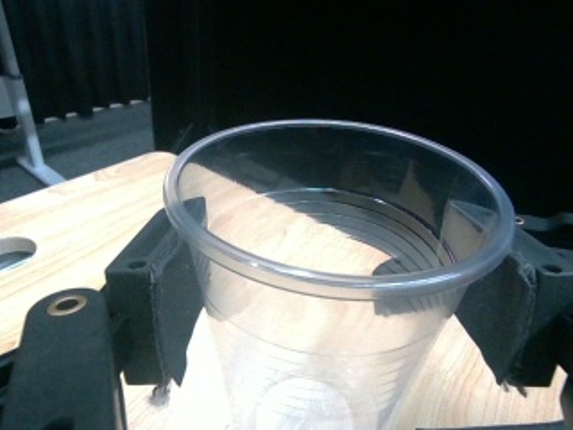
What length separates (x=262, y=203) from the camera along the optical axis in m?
0.12

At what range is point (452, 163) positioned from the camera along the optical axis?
0.10 metres

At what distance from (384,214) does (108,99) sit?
2538 millimetres

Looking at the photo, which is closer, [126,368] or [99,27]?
[126,368]

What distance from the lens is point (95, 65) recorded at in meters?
2.17

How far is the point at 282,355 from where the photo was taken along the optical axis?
72 millimetres

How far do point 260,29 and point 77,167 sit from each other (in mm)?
1054

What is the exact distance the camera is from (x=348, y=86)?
101.3cm

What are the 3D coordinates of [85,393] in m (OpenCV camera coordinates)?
(-0.026, 0.023, 0.050)

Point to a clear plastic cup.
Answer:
(330,269)

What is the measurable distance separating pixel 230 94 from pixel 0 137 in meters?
1.26

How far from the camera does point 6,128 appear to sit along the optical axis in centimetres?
187.6

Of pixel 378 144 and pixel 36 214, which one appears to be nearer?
pixel 378 144

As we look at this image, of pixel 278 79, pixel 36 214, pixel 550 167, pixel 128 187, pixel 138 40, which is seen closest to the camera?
pixel 36 214

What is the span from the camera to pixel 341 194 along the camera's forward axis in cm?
13.2

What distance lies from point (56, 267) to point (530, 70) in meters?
0.81

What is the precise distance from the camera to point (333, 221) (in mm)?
134

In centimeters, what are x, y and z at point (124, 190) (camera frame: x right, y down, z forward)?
(-19.3, -2.9, 46.3)
